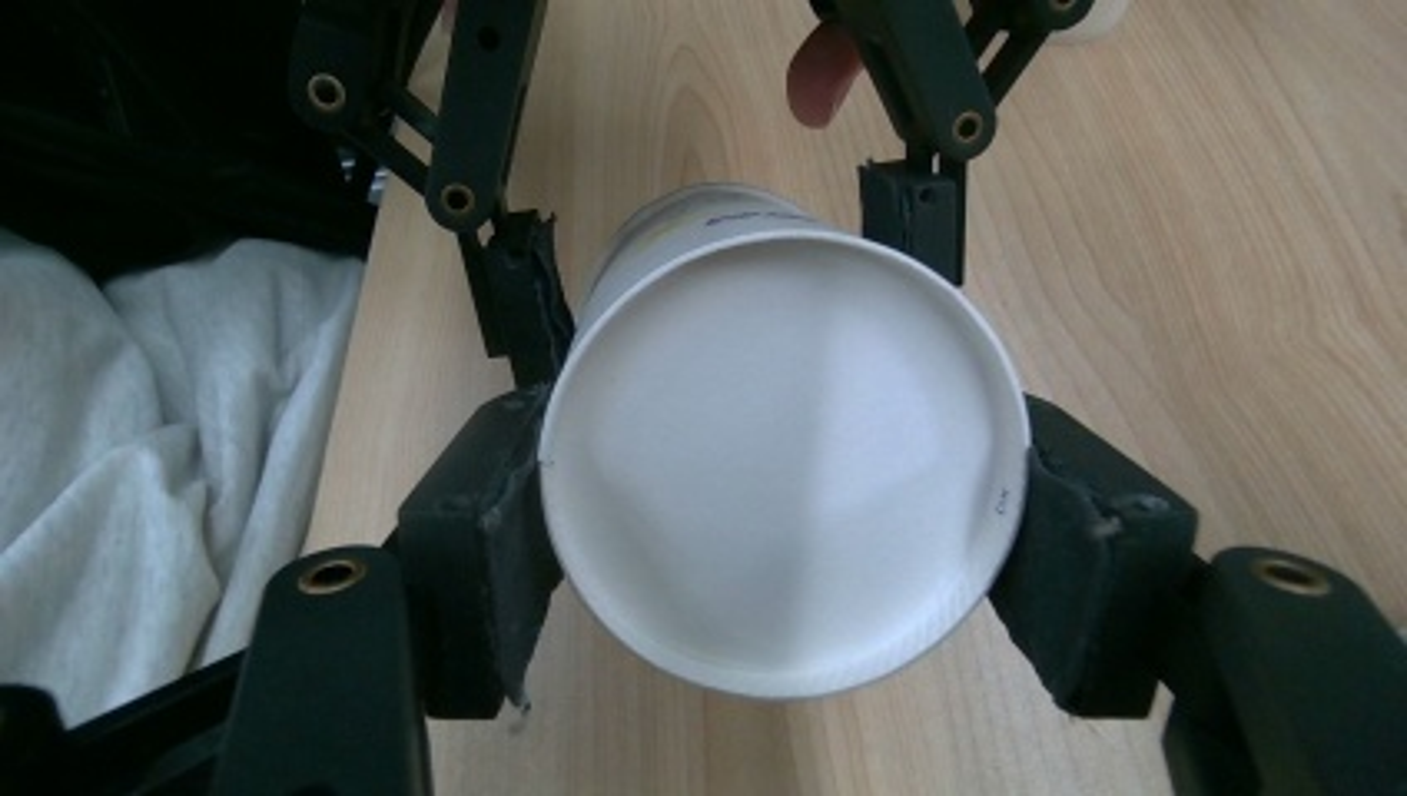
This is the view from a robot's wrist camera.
Prompt: I need the width of the paper cup @ (x=788, y=436).
[1] 0.150 metres
[2] 0.053 metres
[3] 0.089 metres
Response: [2] 0.053 metres

Prompt: please estimate depth for the paper cup @ (x=788, y=436)
[1] 0.039 metres
[2] 0.160 metres
[3] 0.079 metres
Response: [3] 0.079 metres

